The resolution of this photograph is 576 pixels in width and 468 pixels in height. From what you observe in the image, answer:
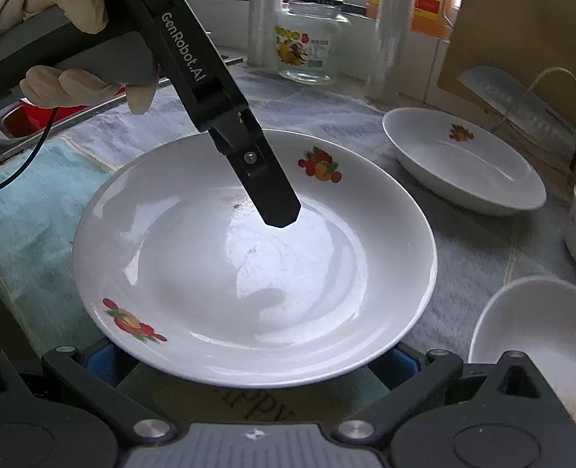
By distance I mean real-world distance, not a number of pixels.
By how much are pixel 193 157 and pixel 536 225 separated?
31.5cm

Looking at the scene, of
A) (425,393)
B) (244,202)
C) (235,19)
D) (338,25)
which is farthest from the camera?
(235,19)

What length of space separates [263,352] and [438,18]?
1.715 ft

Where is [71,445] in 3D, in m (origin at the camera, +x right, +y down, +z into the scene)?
(-0.035, 0.035, 0.041)

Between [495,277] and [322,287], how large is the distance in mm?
149

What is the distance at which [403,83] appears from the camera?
0.491m

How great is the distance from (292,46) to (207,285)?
418 mm

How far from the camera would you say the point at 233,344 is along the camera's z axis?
0.425ft

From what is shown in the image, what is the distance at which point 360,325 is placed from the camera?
0.132m

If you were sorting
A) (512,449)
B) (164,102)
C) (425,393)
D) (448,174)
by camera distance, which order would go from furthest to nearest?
(164,102)
(448,174)
(425,393)
(512,449)

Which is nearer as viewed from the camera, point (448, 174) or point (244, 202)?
point (244, 202)

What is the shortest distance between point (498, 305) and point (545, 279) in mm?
51

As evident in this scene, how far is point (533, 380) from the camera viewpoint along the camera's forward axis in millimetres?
65

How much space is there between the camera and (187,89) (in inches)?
4.34

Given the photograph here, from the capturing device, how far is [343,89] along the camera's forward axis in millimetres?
479

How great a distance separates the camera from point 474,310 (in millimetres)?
194

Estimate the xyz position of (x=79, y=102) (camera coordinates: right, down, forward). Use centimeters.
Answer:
(-11.0, -7.3, 15.2)

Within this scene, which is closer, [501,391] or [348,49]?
[501,391]

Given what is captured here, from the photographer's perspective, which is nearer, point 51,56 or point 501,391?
point 501,391

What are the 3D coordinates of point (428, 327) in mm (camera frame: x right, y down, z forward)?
(82, 53, 183)

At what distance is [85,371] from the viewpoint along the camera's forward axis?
6.8 cm

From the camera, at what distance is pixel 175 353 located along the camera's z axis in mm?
105

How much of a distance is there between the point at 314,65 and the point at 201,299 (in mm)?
425
